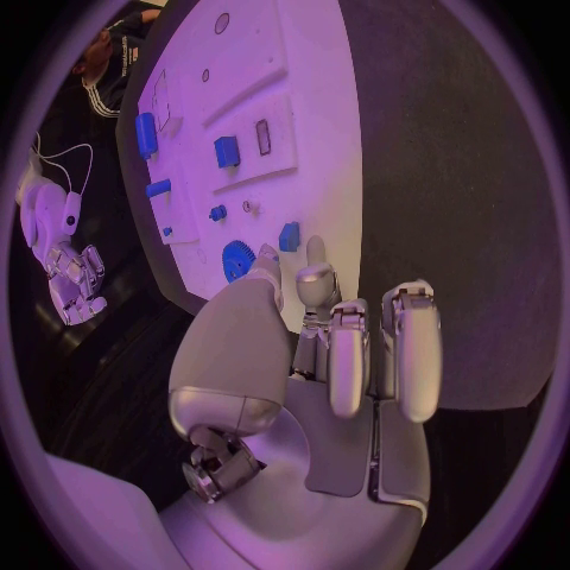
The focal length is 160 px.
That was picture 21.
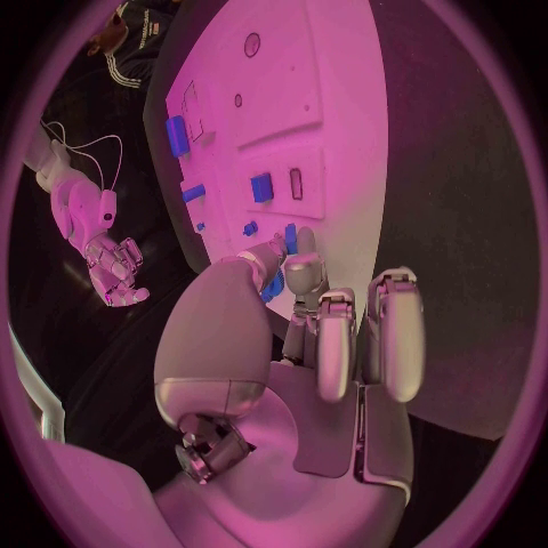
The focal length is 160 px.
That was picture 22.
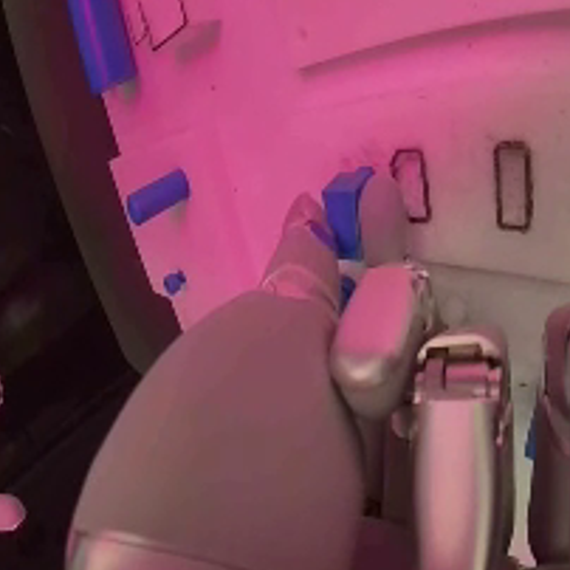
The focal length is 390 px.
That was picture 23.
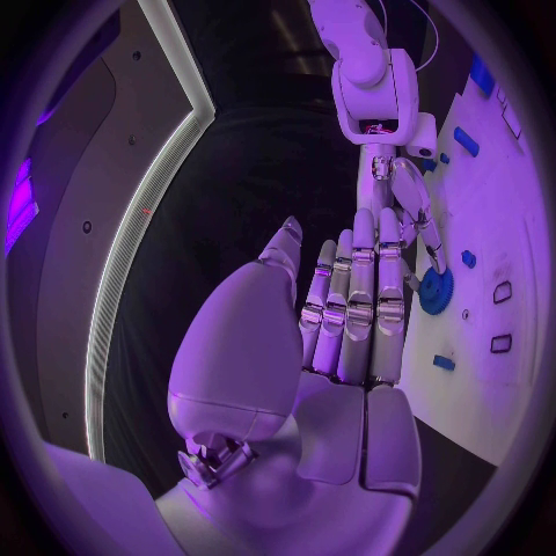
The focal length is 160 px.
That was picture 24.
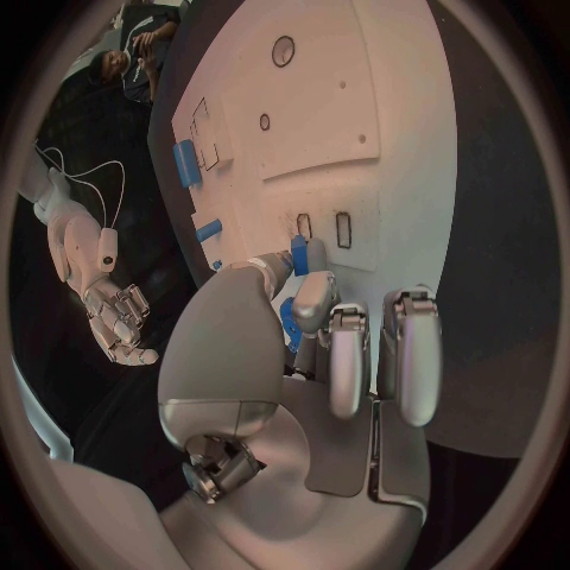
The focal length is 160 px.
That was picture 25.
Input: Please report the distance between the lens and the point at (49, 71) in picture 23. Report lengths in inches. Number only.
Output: 16
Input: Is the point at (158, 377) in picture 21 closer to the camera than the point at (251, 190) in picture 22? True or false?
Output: false
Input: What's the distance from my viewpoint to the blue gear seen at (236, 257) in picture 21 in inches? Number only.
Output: 8
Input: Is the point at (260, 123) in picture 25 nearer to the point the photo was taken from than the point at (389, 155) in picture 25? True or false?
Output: false
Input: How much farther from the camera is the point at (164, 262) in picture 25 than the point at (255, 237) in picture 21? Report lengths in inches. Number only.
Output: 25
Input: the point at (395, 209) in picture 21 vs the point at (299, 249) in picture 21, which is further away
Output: point at (299, 249) in picture 21
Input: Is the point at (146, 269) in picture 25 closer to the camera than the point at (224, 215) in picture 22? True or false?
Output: false
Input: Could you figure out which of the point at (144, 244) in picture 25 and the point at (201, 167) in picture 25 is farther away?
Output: point at (144, 244) in picture 25
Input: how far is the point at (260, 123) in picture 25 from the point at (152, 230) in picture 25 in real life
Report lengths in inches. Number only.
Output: 38
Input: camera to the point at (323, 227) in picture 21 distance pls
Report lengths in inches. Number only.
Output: 6
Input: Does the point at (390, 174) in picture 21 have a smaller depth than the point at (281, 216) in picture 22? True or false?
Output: true
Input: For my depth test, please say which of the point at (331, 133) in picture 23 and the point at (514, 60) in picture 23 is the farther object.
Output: point at (331, 133) in picture 23
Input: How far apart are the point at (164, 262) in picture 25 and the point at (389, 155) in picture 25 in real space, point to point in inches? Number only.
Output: 44
